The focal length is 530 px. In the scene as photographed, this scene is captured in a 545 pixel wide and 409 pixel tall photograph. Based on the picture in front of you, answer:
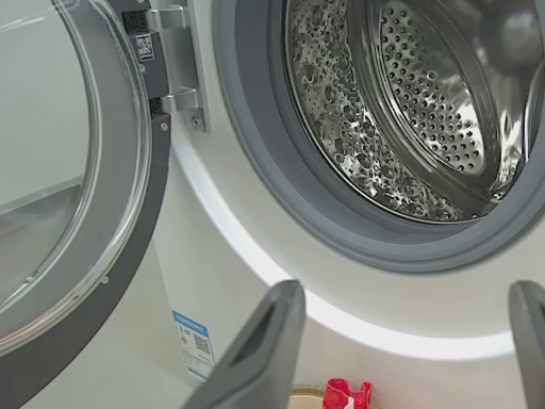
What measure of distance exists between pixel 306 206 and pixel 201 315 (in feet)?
0.76

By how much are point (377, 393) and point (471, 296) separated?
153 millimetres

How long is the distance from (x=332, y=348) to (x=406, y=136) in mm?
391

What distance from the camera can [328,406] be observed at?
493 mm

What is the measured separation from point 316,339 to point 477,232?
21.2 centimetres

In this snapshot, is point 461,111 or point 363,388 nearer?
point 363,388

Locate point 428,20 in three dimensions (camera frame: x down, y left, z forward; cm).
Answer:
(-25.7, -21.8, 74.5)

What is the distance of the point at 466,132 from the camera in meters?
0.73

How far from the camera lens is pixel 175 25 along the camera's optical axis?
1.676 feet

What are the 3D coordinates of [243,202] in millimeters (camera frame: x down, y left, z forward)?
(-1, 28, 547)

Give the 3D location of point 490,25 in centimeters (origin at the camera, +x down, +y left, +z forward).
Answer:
(-23.9, -28.5, 68.4)

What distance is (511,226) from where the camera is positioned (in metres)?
0.35

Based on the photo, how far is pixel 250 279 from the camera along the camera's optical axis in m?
0.55

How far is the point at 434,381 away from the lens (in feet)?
1.41

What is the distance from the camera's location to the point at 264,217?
53.3 cm

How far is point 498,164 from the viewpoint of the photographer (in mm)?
701

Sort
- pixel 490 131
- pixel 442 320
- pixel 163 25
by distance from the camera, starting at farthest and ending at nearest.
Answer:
1. pixel 490 131
2. pixel 163 25
3. pixel 442 320

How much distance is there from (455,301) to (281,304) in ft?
1.15

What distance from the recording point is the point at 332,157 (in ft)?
1.88

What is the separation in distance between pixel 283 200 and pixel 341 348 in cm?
15.3

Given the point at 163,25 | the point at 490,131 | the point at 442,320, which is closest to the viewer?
the point at 442,320

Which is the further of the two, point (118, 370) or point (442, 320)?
point (118, 370)
